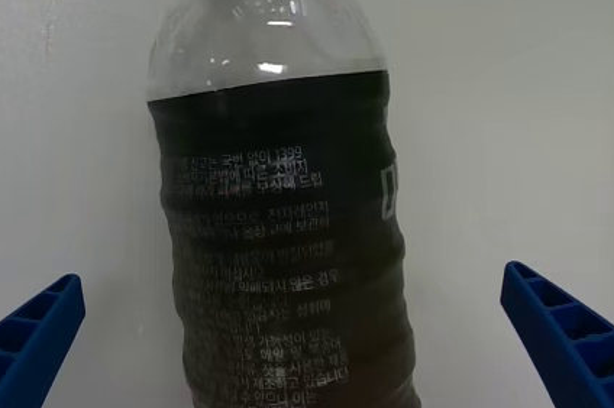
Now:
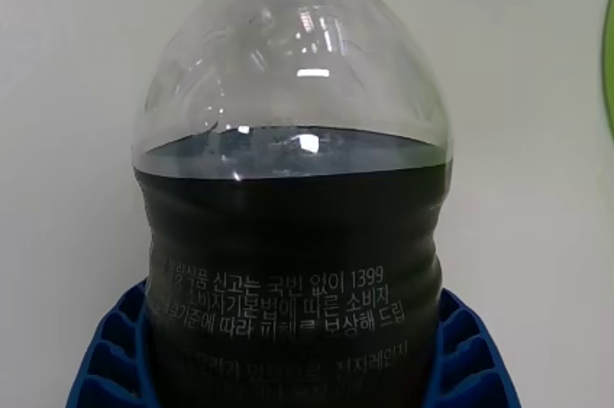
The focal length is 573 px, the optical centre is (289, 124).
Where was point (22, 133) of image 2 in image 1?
[129, 13]
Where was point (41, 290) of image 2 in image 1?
[144, 146]
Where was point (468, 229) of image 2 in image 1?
[504, 125]
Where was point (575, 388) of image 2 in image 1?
[599, 279]
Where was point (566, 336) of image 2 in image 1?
[592, 231]
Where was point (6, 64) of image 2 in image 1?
out of view
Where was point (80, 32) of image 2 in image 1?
out of view
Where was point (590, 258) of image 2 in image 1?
out of view
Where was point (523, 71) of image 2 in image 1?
out of view
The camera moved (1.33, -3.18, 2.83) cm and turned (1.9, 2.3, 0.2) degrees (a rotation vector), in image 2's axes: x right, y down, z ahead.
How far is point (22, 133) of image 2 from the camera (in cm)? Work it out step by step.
Match in image 1: (129, 13)
Lens distortion: small
With the camera's turn undone = (129, 13) rotated by (-1.9, -2.3, -0.2) degrees = (105, 32)
Disparity in y = 32 - 133 = -101 px
Pixels from centre = 32 - 124 = -92 px
Depth = (focal length * move down - pixels from centre * move ahead) / disparity = (573 * (-3.18) - (-92) * 2.83) / (-101) = (-1822.14 - (-260.36)) / (-101) = -1561.78 / (-101) = 15.5 cm
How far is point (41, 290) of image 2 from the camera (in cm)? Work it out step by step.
Match in image 1: (144, 146)
Lens distortion: small
With the camera's turn undone = (144, 146) rotated by (-1.9, -2.3, -0.2) degrees = (119, 166)
Disparity in y = 166 - 290 = -124 px
Pixels from centre = 166 - 124 = 42 px
Depth = (focal length * move down - pixels from centre * move ahead) / disparity = (573 * (-3.18) - 42 * 2.83) / (-124) = (-1822.14 - 118.86) / (-124) = -1941 / (-124) = 15.7 cm
